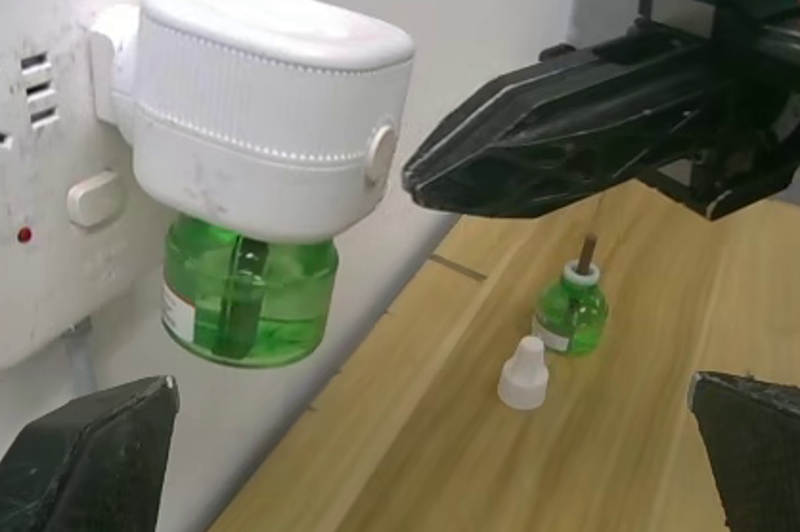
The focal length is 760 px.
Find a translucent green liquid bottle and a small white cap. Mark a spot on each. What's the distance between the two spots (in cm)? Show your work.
Translucent green liquid bottle: pixel (245, 299), depth ≈ 17.3 cm
Small white cap: pixel (525, 376), depth ≈ 42.3 cm
Offset in the image plane ≈ 11.9 cm
Depth offset = 42.3 − 17.3 = 25.0 cm
Total distance = √(offset in the image plane² + depth offset²) = √(11.9² + 25.0²) = 27.7 cm
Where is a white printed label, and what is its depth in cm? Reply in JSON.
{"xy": [177, 312], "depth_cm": 18.1}
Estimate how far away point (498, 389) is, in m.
0.443
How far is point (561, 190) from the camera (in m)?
0.154
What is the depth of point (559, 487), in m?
0.392
